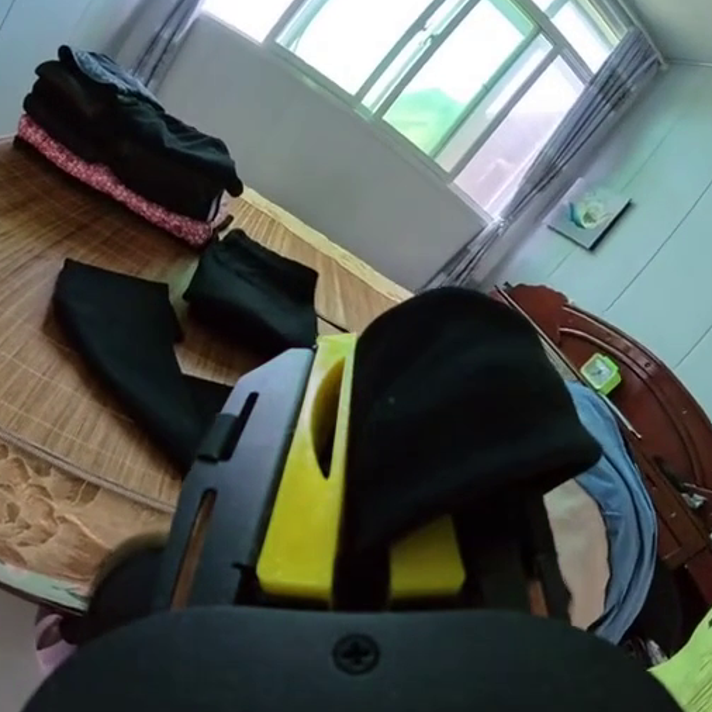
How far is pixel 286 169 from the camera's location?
12.070ft

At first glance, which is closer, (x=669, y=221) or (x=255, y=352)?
(x=255, y=352)

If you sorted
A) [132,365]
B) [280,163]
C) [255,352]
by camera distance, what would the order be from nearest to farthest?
1. [132,365]
2. [255,352]
3. [280,163]

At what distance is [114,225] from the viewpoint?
112.3cm

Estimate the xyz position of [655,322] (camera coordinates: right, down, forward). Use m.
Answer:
(2.468, -0.260, 2.720)

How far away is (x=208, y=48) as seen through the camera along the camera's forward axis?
114.28 inches

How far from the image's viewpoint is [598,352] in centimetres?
295.9

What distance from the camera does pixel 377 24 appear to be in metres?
3.102

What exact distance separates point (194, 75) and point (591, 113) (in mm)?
4406

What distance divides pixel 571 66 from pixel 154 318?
5181 millimetres

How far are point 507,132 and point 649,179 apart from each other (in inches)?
65.59

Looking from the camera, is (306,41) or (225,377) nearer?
(225,377)

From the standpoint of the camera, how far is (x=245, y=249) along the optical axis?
129.6 centimetres

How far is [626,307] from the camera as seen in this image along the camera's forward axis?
3022 mm

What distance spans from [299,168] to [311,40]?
1.318 meters

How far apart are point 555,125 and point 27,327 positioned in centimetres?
521.5

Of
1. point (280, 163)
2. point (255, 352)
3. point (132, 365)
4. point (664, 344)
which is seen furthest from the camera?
point (280, 163)

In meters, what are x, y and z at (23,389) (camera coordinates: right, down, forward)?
(-0.583, 0.061, 0.548)

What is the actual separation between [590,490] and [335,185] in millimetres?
3598

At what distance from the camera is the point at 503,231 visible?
4.387 m

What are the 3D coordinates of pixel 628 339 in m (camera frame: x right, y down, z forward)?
(2.211, -0.122, 2.777)

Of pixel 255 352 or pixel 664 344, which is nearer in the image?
pixel 255 352

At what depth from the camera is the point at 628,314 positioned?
2985 mm
